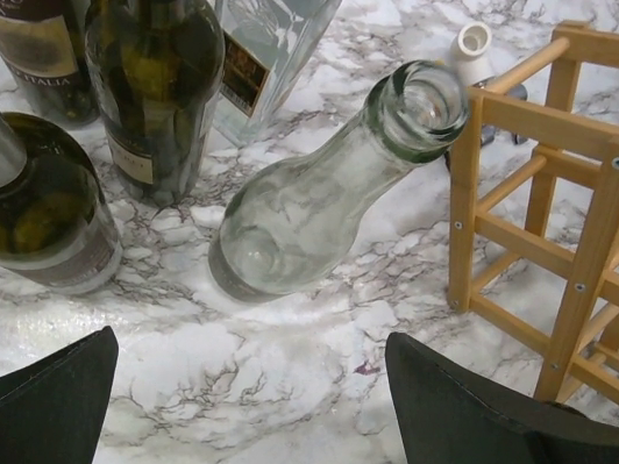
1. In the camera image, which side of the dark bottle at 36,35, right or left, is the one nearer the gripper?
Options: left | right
right
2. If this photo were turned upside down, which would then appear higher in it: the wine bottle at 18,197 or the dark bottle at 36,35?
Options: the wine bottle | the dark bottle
the wine bottle
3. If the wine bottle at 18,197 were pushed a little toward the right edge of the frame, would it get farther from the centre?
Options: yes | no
no
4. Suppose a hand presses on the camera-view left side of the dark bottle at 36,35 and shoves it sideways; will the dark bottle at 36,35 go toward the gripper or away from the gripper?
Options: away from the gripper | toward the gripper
toward the gripper
